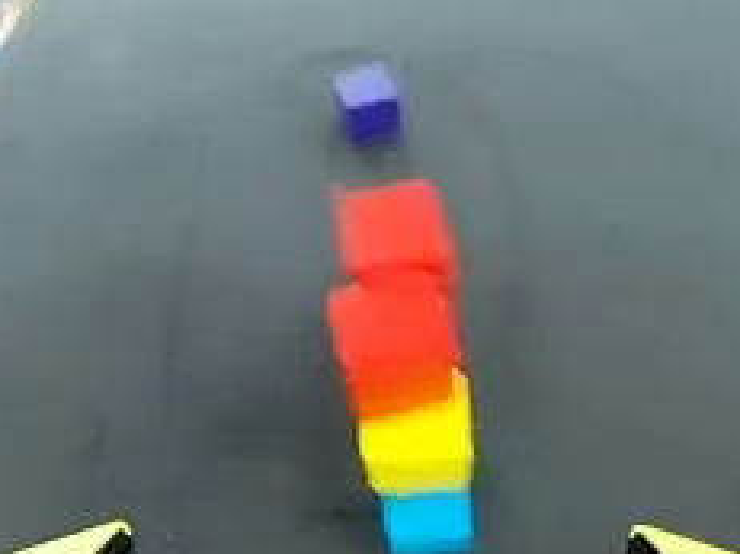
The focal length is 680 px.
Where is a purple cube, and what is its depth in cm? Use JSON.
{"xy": [370, 97], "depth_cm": 36.6}
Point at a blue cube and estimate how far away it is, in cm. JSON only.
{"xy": [434, 520], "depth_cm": 23.5}
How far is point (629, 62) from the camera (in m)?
0.419
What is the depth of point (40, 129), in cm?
42.6
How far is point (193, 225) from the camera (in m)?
0.364
